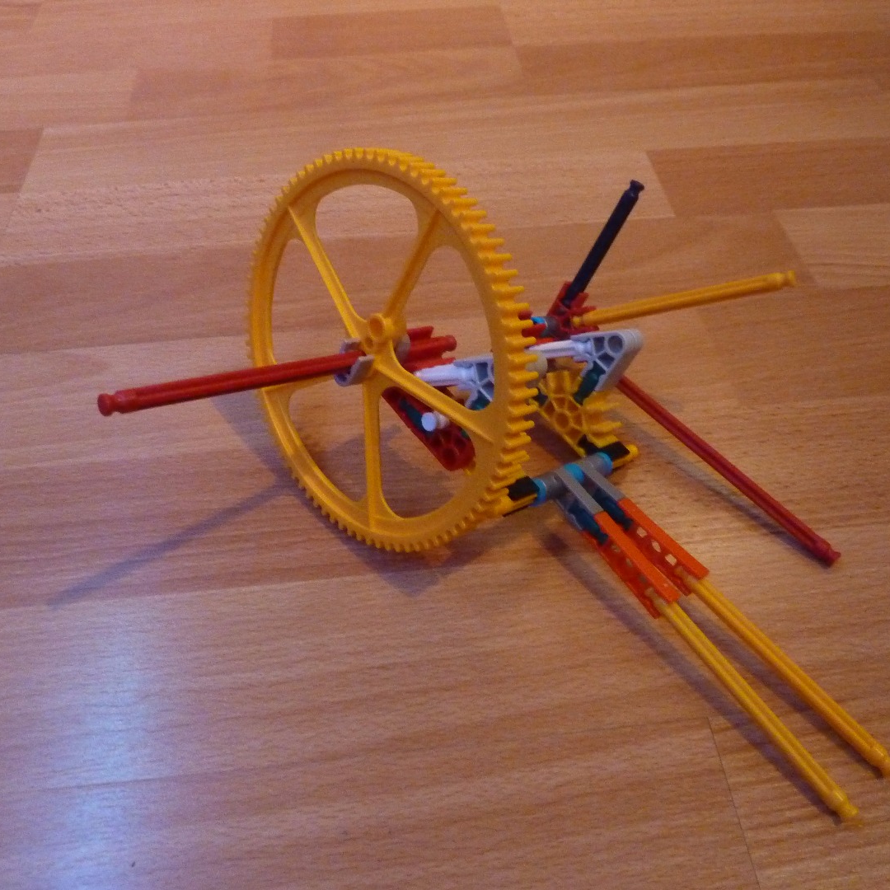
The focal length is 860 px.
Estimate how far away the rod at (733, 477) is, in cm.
32.9
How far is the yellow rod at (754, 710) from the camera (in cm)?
26.4
